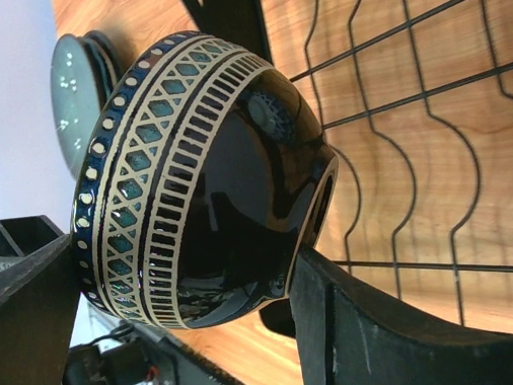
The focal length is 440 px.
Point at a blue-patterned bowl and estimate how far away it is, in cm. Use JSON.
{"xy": [208, 175], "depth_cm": 11.9}
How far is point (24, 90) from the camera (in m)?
0.840
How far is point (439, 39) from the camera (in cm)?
23.2
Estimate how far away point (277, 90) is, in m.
0.132
